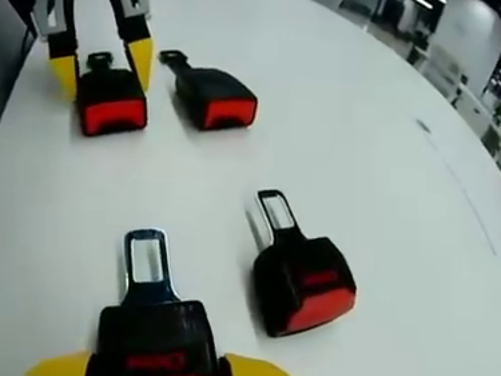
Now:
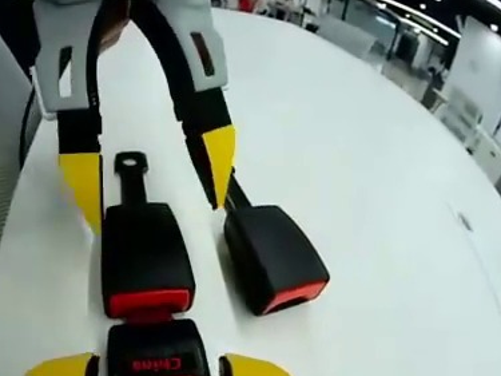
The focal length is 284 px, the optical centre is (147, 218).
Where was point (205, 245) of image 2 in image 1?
[160, 101]
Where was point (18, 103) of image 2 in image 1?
[15, 40]
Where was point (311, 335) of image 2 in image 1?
[254, 156]
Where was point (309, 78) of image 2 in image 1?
[270, 16]
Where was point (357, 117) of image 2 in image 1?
[313, 43]
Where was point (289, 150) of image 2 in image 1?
[238, 55]
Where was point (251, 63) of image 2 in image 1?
[215, 5]
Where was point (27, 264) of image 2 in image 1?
[23, 122]
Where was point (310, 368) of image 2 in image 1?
[256, 178]
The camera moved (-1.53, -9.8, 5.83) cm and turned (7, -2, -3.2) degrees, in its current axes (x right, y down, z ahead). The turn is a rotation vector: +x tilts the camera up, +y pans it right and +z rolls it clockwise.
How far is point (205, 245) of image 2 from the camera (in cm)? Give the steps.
Same point in image 1: (160, 101)
Lens distortion: too large to triangulate
Depth ≈ 20.5 cm
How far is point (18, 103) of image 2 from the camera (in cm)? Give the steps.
Same point in image 1: (15, 40)
Lens distortion: too large to triangulate
Depth ≈ 29.3 cm
